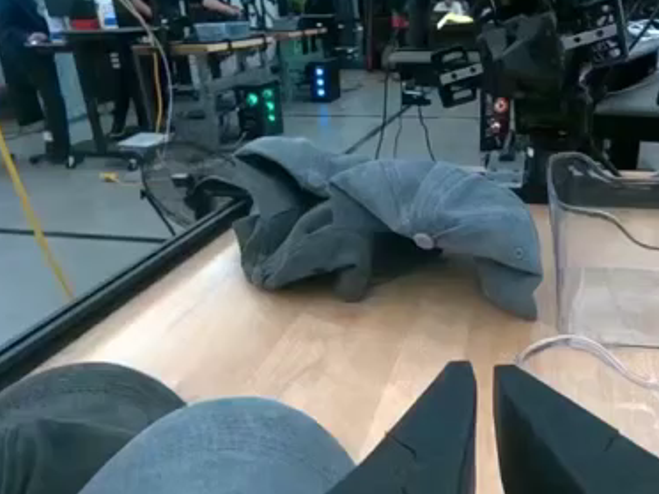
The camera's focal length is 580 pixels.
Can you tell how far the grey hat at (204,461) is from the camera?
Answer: About 23.8 cm
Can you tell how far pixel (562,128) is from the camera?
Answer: About 67.1 cm
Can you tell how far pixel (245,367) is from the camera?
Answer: About 42.2 cm
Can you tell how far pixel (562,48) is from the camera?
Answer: About 52.0 cm
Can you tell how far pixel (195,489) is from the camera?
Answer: About 22.3 cm
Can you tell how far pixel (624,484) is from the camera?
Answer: About 5.5 cm
